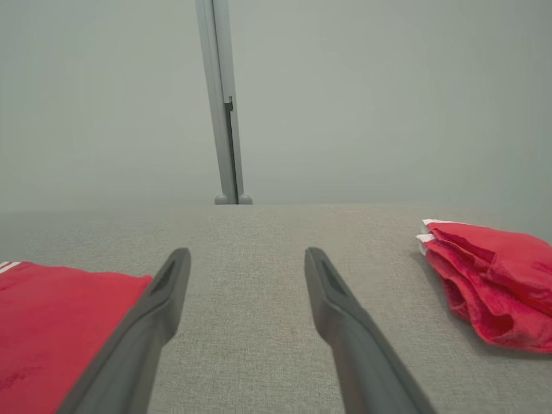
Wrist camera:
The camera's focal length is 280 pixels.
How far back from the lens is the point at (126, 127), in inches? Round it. 30 inches
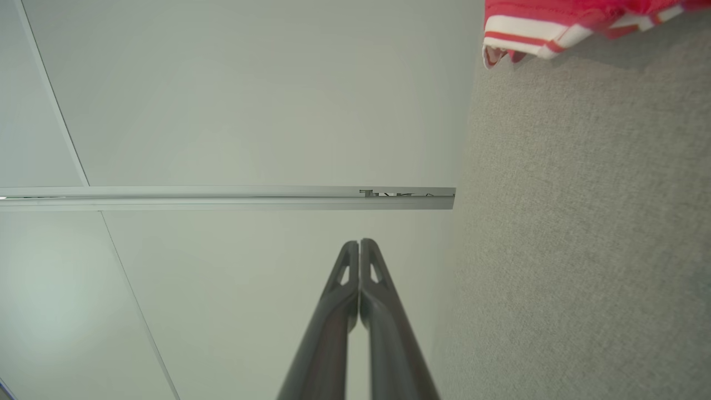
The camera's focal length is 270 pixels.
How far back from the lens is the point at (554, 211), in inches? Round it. 7 inches
